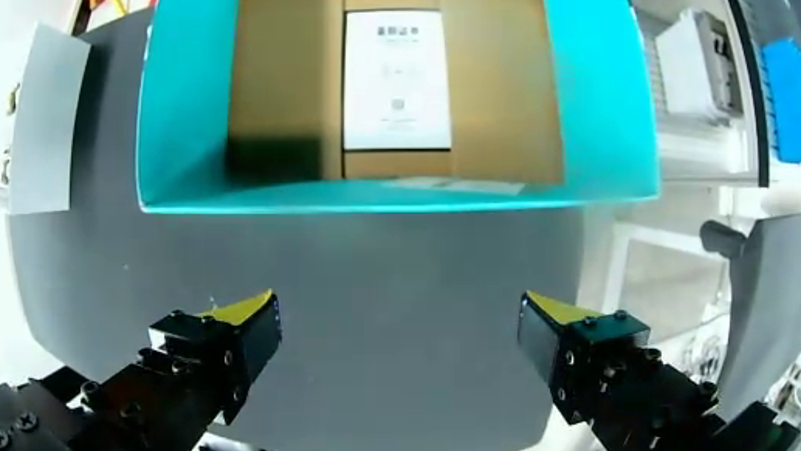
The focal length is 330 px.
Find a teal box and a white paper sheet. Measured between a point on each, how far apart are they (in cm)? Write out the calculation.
Teal box: pixel (169, 50), depth ~ 21.4 cm
White paper sheet: pixel (395, 81), depth ~ 34.4 cm
Offset in the image plane ~ 19.5 cm
Depth offset = 34.4 - 21.4 = 13.0 cm
Straight-line distance = sqrt(offset in the image plane**2 + depth offset**2) = sqrt(19.5**2 + 13.0**2) = 23.4 cm
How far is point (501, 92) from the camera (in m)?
0.34
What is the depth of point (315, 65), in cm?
34.1
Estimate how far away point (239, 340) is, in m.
0.08
